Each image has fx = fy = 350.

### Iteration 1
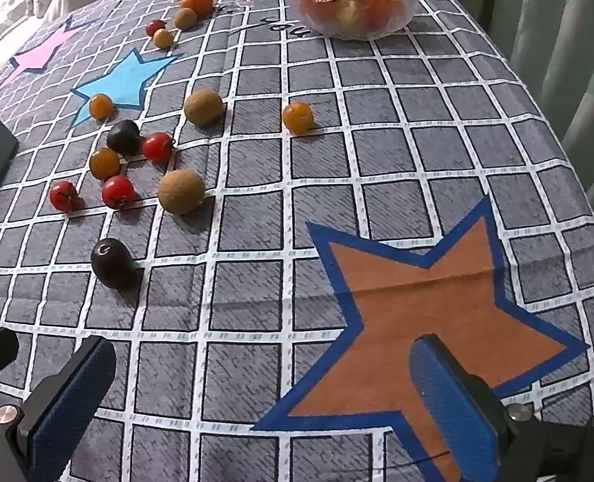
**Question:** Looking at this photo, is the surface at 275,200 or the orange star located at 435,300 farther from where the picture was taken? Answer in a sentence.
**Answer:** The surface at 275,200 lies farther out.

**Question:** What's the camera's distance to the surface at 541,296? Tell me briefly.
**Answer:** Roughly 147 mm.

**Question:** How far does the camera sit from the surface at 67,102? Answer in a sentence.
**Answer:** It's about 292 mm away.


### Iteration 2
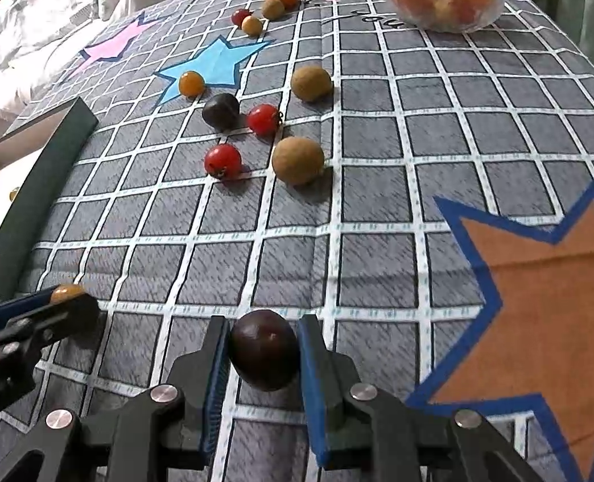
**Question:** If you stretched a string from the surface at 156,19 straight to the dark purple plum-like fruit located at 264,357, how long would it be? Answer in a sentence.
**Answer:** It's about 613 mm.


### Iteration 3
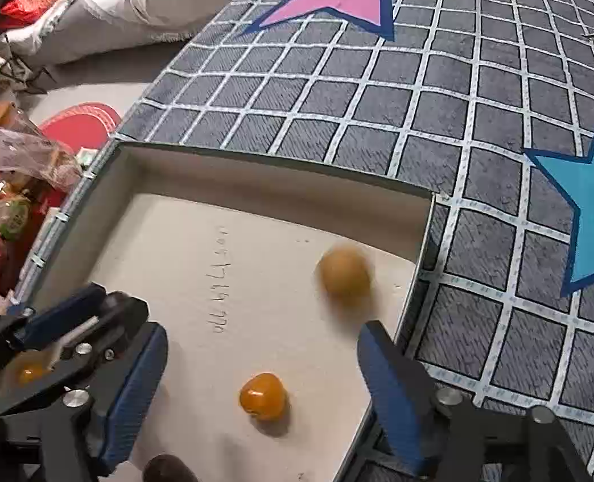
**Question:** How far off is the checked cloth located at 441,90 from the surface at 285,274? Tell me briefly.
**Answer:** Roughly 160 mm in a straight line.

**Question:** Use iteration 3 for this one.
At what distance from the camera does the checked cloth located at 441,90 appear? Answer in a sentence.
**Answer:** I'd estimate 207 mm.

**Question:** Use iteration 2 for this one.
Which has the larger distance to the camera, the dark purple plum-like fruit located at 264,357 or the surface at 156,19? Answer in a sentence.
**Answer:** The surface at 156,19 is further away.


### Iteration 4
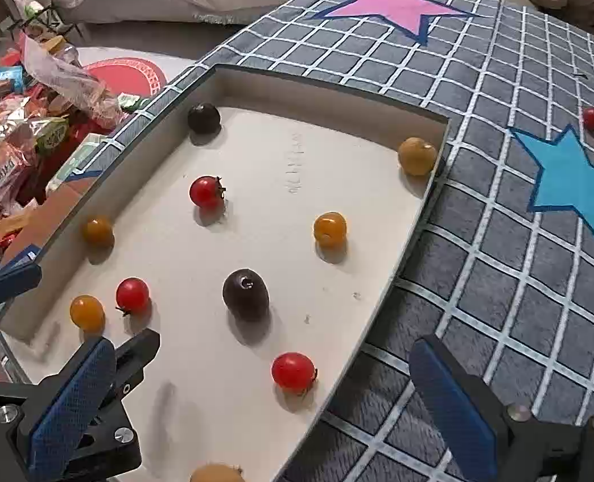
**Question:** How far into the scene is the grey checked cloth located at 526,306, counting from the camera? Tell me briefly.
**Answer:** Roughly 180 mm.

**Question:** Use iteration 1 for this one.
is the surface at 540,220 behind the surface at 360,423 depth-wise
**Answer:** yes

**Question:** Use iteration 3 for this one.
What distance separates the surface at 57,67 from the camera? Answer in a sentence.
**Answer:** The depth is 1975 mm.

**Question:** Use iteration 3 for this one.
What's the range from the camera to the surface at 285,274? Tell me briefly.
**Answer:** Roughly 176 mm from the viewpoint.

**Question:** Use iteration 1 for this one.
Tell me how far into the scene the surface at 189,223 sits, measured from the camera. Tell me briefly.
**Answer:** Close to 192 mm.

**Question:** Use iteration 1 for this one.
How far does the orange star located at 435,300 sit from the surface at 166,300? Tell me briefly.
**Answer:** Around 134 mm, point to point.

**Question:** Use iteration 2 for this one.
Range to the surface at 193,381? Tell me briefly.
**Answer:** Depth: 80 mm.

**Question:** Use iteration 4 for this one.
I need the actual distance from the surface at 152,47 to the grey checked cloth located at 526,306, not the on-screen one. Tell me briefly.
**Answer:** Straight line: 1929 mm.

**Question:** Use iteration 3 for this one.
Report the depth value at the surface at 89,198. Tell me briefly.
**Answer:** 207 mm from the camera.

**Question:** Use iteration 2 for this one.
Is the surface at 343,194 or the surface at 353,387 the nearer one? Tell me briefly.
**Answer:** Should be the surface at 353,387.

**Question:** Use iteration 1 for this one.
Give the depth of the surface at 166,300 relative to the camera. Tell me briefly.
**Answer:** About 170 mm.

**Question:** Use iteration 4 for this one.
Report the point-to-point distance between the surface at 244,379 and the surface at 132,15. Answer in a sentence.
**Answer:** I'd say 2000 mm.

